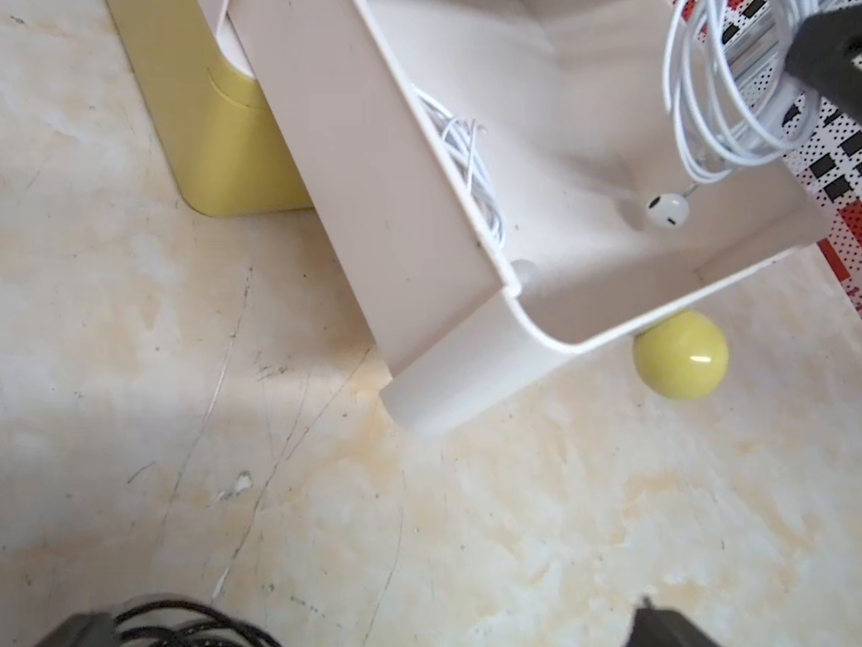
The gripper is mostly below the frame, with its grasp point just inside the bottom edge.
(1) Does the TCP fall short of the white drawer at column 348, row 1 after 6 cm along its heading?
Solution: yes
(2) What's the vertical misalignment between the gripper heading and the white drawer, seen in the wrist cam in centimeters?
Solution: 9.3 cm up
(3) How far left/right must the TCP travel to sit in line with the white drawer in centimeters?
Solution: 0.6 cm to the left
